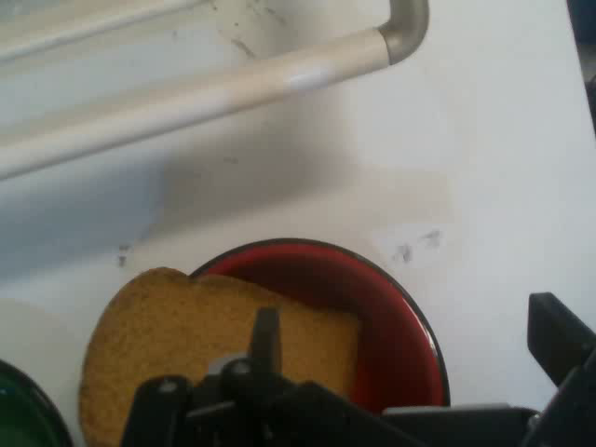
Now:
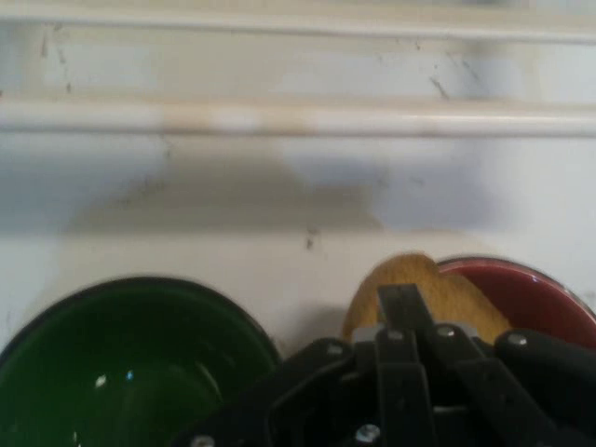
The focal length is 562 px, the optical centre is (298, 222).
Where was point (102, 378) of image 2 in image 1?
out of view
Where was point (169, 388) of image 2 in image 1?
out of view
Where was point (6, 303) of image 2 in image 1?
out of view
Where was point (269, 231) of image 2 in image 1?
[79, 259]
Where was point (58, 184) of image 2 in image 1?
out of view
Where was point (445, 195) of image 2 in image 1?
[262, 167]
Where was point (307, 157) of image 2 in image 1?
[109, 168]
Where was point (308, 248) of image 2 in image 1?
[122, 266]
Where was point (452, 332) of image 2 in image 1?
on the gripper
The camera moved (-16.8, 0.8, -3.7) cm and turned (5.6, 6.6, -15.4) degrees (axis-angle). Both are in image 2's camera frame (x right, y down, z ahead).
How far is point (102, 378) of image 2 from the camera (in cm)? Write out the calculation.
In image 1: out of view, so can't triangulate
Depth by eye ≈ 32.1 cm
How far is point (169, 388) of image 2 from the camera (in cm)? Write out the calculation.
In image 1: out of view, so can't triangulate
Depth by eye ≈ 32.8 cm
